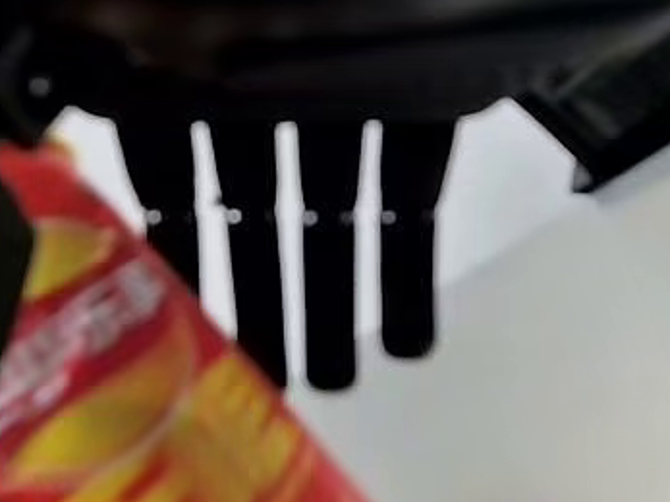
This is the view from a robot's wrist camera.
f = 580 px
shallower of the spot at (x=35, y=194) and the spot at (x=335, y=27)	the spot at (x=335, y=27)
the spot at (x=288, y=78) / the spot at (x=307, y=60) distance	0.4 centimeters
farthest of the spot at (x=620, y=35) and the spot at (x=203, y=363)	the spot at (x=203, y=363)
the spot at (x=307, y=60) observed depth	6.4 centimeters
